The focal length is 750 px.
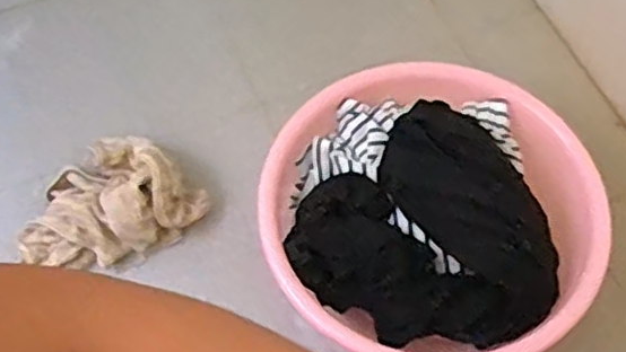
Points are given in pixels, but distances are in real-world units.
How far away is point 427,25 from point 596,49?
9.61 inches

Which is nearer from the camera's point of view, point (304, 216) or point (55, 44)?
point (304, 216)

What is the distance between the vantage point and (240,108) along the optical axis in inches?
44.22

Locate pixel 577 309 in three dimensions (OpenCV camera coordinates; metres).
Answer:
(0.259, 0.131, 0.746)

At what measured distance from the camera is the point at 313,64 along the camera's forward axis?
3.651 ft

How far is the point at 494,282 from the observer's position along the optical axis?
2.654 ft

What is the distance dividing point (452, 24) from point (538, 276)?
48.8cm

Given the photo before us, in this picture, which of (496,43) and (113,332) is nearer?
(113,332)

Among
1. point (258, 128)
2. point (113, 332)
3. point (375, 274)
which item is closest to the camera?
point (113, 332)

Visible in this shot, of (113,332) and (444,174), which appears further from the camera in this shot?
(444,174)

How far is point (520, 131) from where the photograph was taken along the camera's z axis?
2.878ft

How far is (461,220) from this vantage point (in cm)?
80.8

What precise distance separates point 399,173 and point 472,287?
0.145m

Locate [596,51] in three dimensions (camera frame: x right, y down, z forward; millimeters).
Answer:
(394, -174, 1057)

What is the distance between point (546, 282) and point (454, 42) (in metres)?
0.459

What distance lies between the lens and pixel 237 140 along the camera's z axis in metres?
1.116

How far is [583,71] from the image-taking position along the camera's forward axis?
107.5 centimetres

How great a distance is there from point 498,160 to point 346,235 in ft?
0.601

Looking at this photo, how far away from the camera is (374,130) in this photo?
85.8 centimetres

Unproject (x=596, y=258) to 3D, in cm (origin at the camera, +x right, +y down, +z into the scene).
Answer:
(29.0, 8.5, 78.0)

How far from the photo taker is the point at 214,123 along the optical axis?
1.124m

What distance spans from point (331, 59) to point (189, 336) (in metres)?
0.856

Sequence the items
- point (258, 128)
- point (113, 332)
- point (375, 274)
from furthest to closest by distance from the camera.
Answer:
1. point (258, 128)
2. point (375, 274)
3. point (113, 332)
